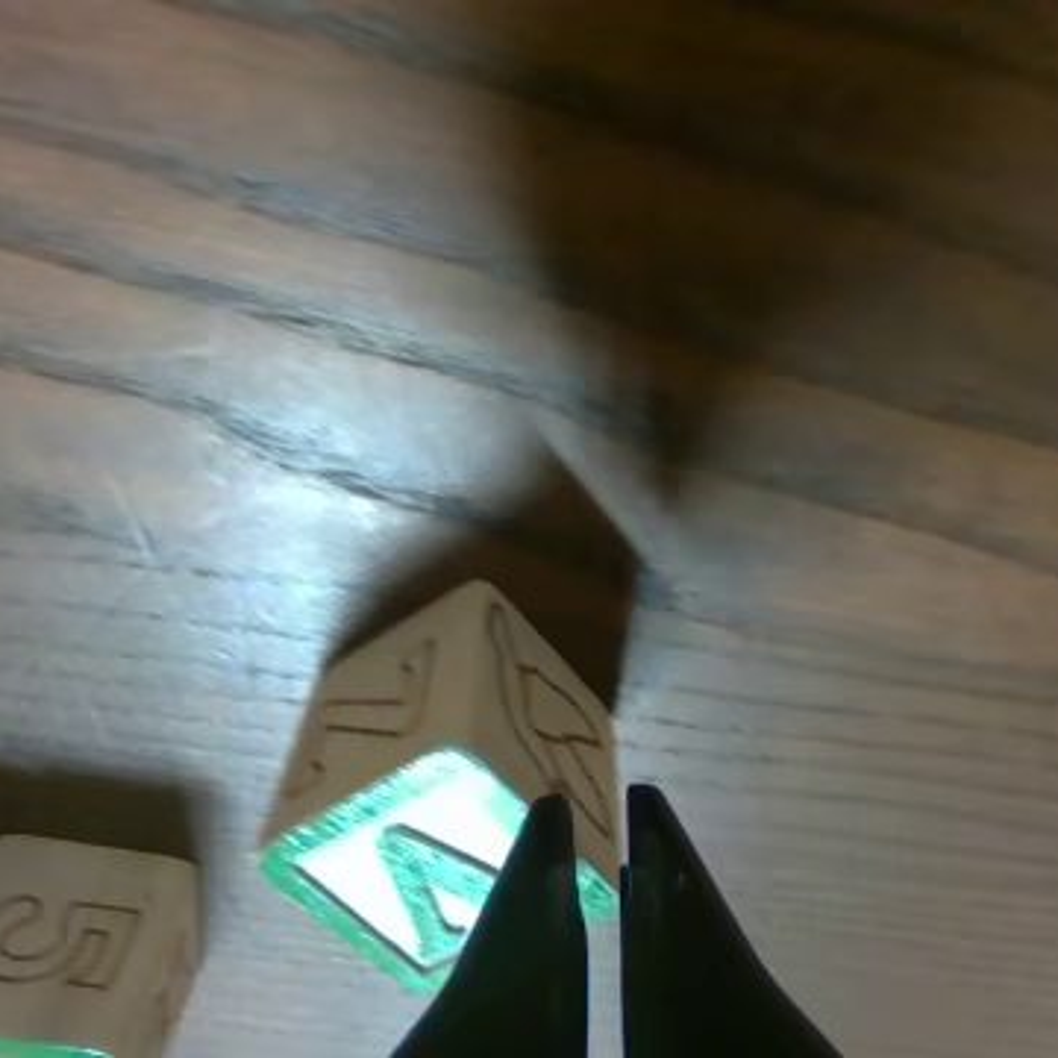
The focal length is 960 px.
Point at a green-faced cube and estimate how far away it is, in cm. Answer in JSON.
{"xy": [456, 724], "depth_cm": 9.7}
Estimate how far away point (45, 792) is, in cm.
13.8
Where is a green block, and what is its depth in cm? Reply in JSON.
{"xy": [392, 862], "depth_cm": 10.1}
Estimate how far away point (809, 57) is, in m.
0.090
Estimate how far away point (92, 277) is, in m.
0.101
